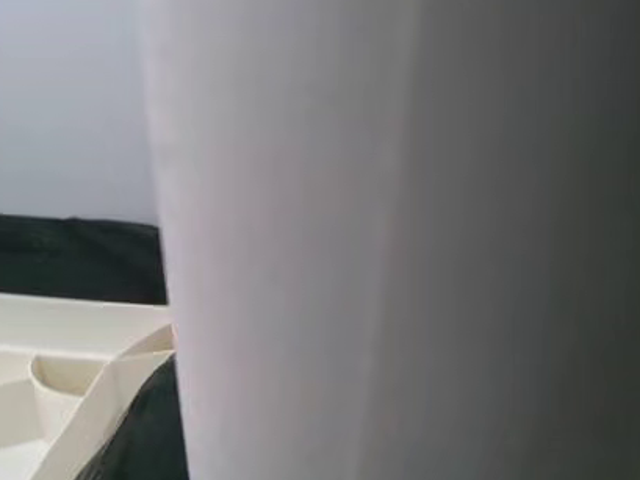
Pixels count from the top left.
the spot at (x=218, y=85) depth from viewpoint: 4.9 centimeters.
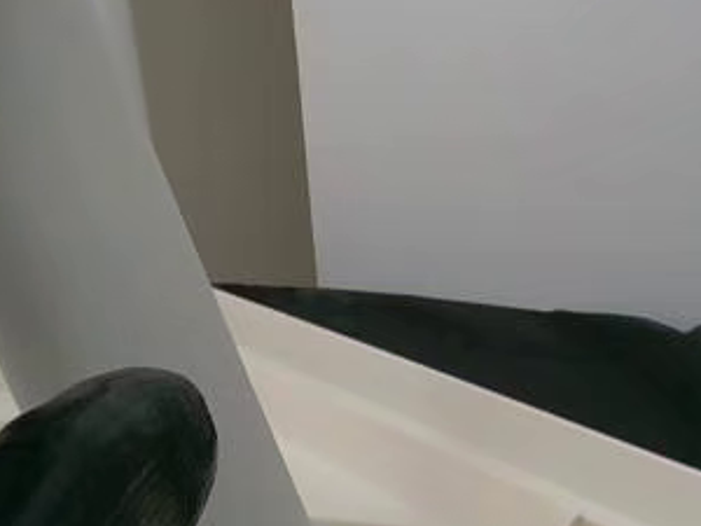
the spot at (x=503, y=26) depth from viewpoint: 55.5 centimeters.
